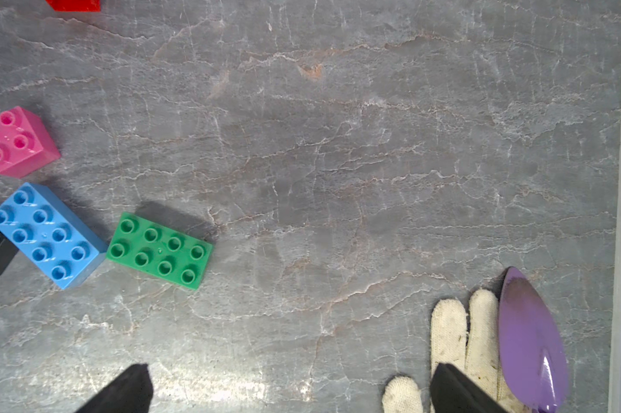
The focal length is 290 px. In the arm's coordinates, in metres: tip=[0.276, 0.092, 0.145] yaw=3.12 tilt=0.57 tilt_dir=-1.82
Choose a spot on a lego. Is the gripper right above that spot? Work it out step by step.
Lego: at (62, 247)
Spot straight below the gripper: (266, 303)
Gap right in the picture: about -0.135 m
Gap up in the picture: about 0.040 m
Picture right, in the arm's axes = (cos(yaw), sin(yaw)) = (cos(3.12), sin(3.12)) = (-1.000, 0.022)
Picture up, in the arm's axes = (-sin(yaw), cos(yaw)) = (-0.022, -1.000)
Move = gap right * picture right + gap up * picture up = -0.135 * (-1.000, 0.022) + 0.040 * (-0.022, -1.000) = (0.134, -0.043) m
New position = tip + move = (0.276, 0.092) + (0.134, -0.043) = (0.410, 0.049) m
Distance to move = sqrt(0.134^2 + (-0.043)^2) = 0.141 m
Lined up (within 0.02 m)? 0.141 >= 0.02, so no
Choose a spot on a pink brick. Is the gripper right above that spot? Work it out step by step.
Pink brick: at (19, 148)
Spot straight below the gripper: (266, 303)
Gap right in the picture: about -0.161 m
Gap up in the picture: about 0.100 m
Picture right, in the arm's axes = (cos(yaw), sin(yaw)) = (cos(3.12), sin(3.12)) = (-1.000, 0.022)
Picture up, in the arm's axes = (-sin(yaw), cos(yaw)) = (-0.022, -1.000)
Move = gap right * picture right + gap up * picture up = -0.161 * (-1.000, 0.022) + 0.100 * (-0.022, -1.000) = (0.159, -0.104) m
New position = tip + move = (0.276, 0.092) + (0.159, -0.104) = (0.435, -0.012) m
Distance to move = sqrt(0.159^2 + (-0.104)^2) = 0.190 m
Lined up (within 0.02 m)? 0.190 >= 0.02, so no
